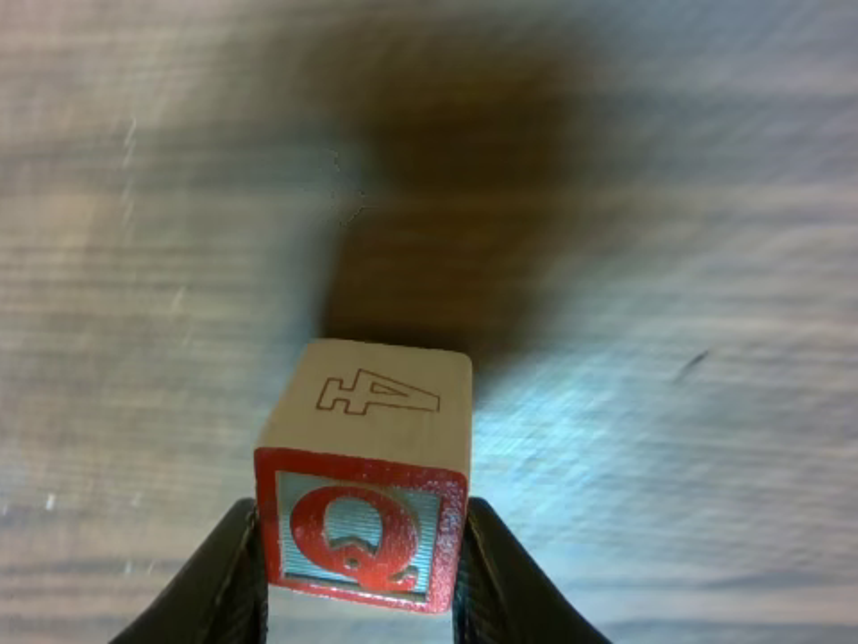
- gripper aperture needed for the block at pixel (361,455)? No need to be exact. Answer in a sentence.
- Measured across, the block at pixel (361,455) comes to 3 cm.
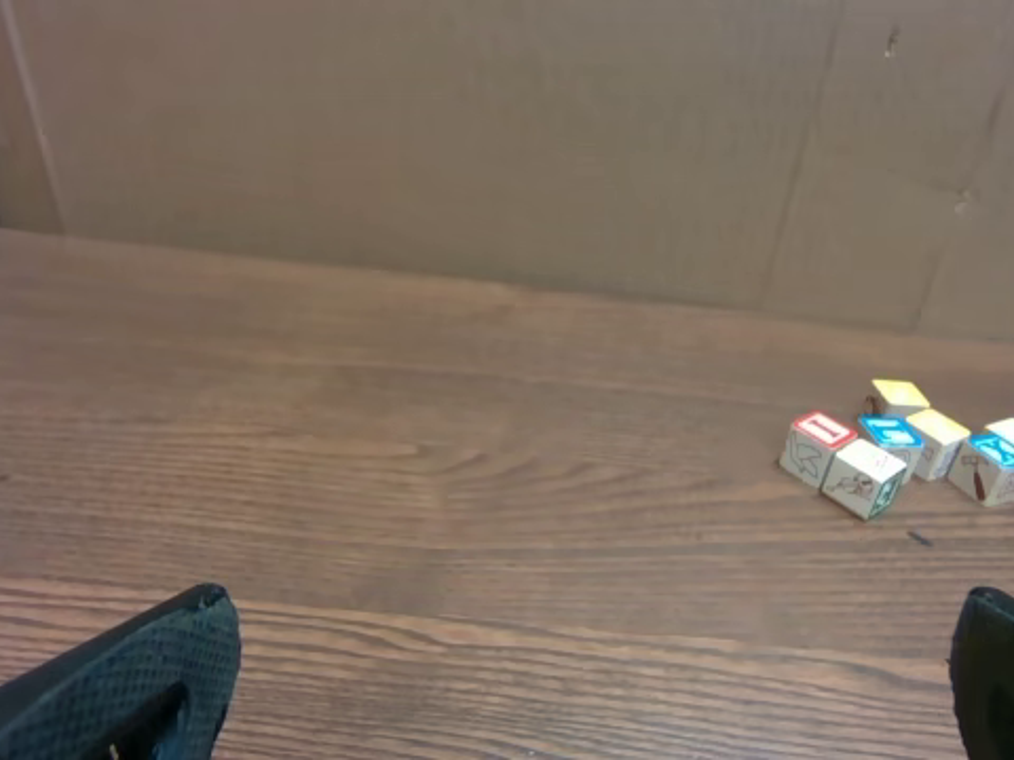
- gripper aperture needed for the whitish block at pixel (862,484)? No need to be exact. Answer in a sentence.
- Measured across, the whitish block at pixel (862,484) comes to 4 cm.
